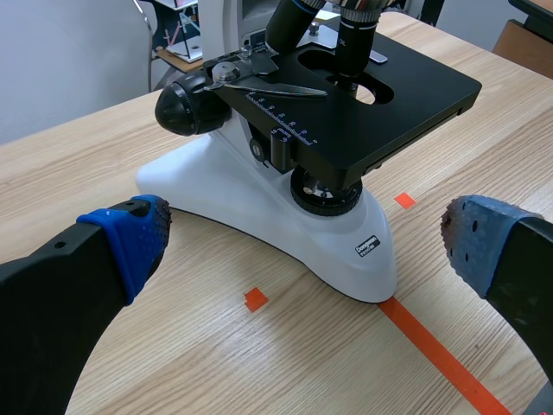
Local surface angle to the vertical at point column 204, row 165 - 73 deg
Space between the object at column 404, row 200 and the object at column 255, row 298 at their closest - 195 mm
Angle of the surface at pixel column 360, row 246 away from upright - 72 deg
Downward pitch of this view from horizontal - 51 deg
